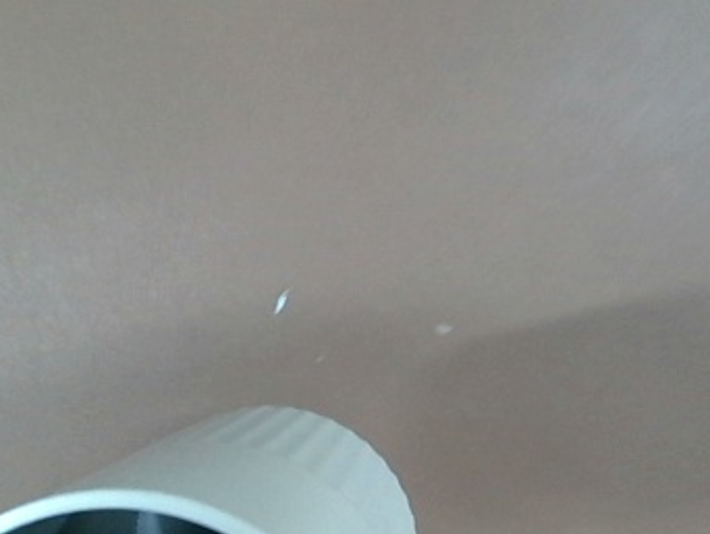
how far apart point (316, 339) and point (5, 358)
Measure in cm.

12.3

Next, the distance between point (702, 462) and point (146, 196). Measure in cm.

23.0

What distance is point (316, 339) from the camera at? Measure in cm.

30.4

Give me the depth of point (5, 358). Measure in cm.

32.6

Please report the distance between the lens and point (646, 485). Measure in cm.

28.7

Distance from camera to point (146, 196): does it exceed 10cm? True or false?

True.

